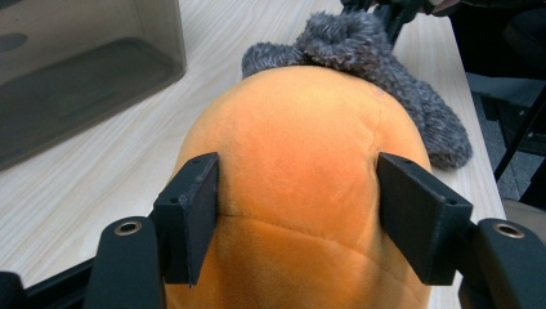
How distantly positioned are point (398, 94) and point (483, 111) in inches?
54.31

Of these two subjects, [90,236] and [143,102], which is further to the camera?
[143,102]

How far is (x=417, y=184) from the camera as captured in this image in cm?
7.5

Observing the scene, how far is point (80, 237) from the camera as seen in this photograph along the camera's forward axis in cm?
17.3

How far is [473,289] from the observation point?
0.061 metres

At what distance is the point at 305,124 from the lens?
3.76 inches

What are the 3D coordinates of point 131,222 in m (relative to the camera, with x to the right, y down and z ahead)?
(-0.033, 0.016, 0.065)

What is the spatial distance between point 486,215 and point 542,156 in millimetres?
1260

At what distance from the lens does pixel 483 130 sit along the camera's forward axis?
3.786 ft

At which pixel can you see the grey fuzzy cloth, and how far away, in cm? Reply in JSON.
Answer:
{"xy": [380, 71], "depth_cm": 15.6}

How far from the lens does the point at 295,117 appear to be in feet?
0.316

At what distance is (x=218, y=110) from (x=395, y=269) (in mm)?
84

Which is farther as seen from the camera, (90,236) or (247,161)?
(90,236)

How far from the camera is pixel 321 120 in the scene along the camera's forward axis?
96 mm

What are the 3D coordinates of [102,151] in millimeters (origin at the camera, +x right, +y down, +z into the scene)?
(-134, -3, 218)

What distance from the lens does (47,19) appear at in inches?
6.90

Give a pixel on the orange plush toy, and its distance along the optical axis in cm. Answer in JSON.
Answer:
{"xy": [299, 187], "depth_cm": 9.0}

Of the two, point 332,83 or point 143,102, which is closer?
point 332,83

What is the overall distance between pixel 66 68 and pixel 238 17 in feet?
0.762
